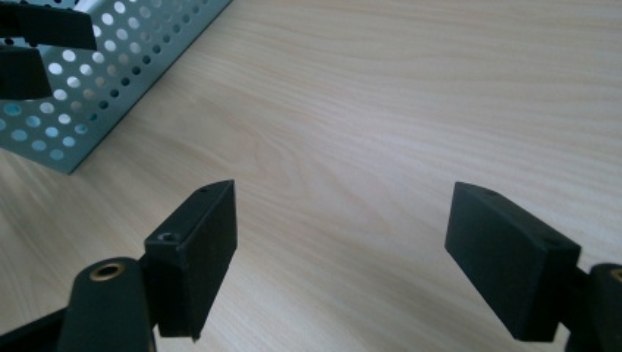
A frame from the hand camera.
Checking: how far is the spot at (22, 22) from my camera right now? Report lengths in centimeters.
19.8 centimeters, roughly.
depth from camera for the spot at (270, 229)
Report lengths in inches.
Roughly 8.0 inches.
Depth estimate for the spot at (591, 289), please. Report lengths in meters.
Estimated at 0.060 meters.
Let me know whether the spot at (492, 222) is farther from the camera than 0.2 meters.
no
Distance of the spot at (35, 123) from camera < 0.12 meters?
no
